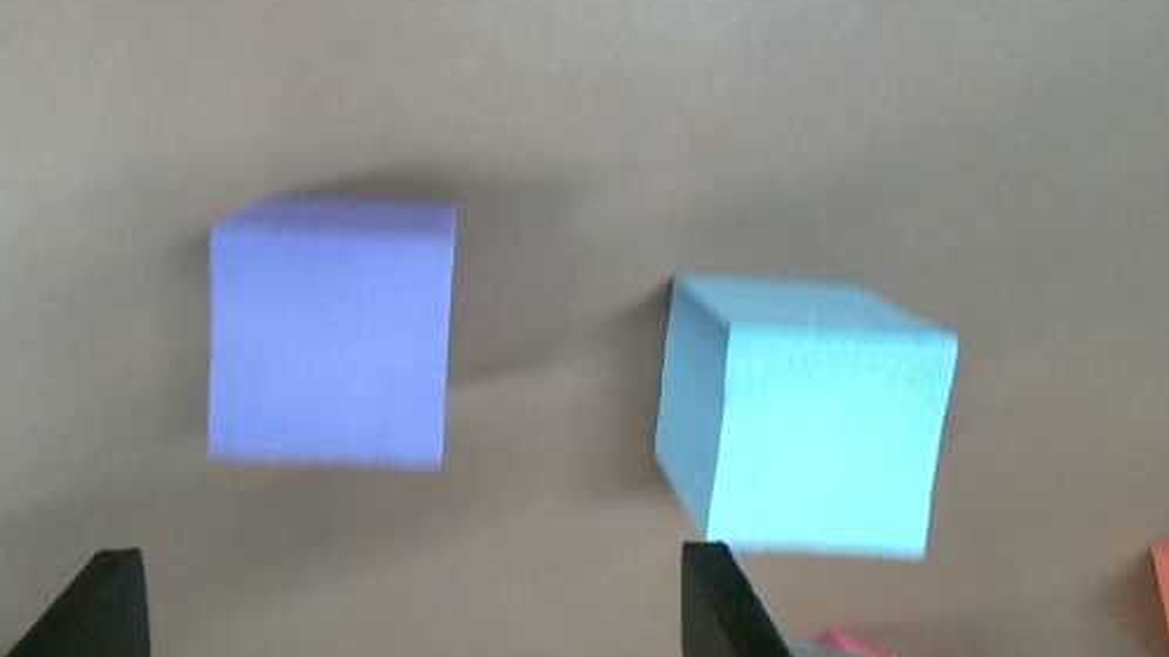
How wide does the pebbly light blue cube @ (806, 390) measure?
7.9 cm
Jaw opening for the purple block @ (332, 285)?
5.9 cm
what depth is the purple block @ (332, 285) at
22.7 cm
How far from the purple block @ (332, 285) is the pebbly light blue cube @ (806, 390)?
12.4 cm
